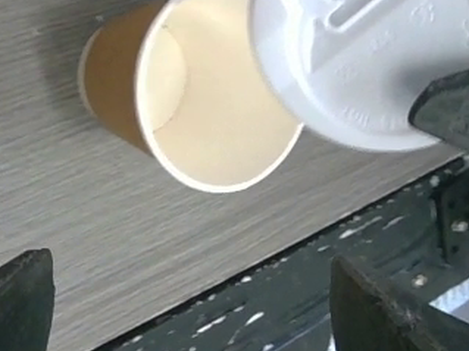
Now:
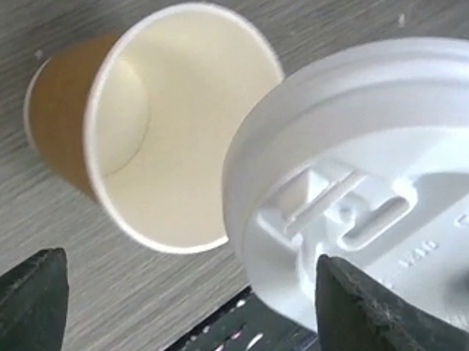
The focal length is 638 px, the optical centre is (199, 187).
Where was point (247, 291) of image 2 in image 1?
[252, 270]
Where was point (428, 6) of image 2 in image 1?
hidden
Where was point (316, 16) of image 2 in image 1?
hidden
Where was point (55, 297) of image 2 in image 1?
on the gripper
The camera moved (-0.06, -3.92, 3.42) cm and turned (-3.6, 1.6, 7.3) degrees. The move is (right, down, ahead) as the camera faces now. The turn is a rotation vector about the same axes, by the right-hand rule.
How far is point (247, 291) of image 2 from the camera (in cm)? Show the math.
Match in image 1: (252, 270)
Lens distortion: small
Corrected for the turn = (252, 270) rotated by (3.6, -1.6, -7.3) degrees = (241, 223)
Parallax in y = 223 − 291 = -68 px
Pixels from centre = 223 − 187 = 36 px
Depth = (focal length × move down − pixels from centre × move ahead) / parallax = (638 × (-3.92) − 36 × 3.42) / (-68) = (-2500.96 − 123.12) / (-68) = -2624.08 / (-68) = 38.6 cm
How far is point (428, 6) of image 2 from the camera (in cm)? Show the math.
Match in image 1: hidden, so can't triangulate
Estimated depth ≈ 43.4 cm
